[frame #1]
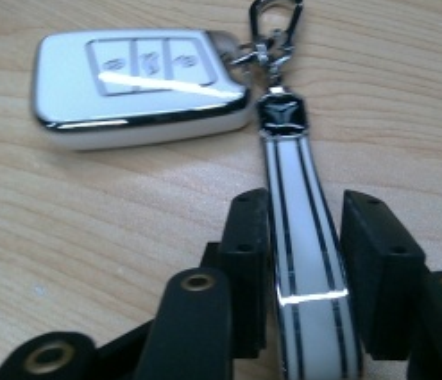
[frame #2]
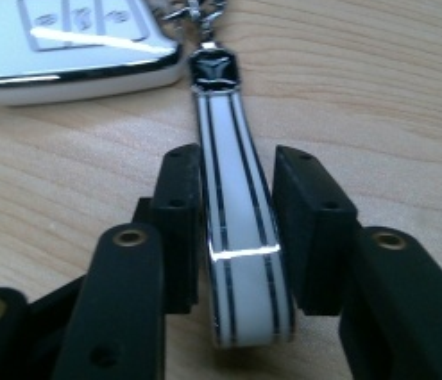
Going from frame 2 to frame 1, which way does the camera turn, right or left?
left
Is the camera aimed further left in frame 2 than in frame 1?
no
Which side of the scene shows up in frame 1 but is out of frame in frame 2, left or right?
left
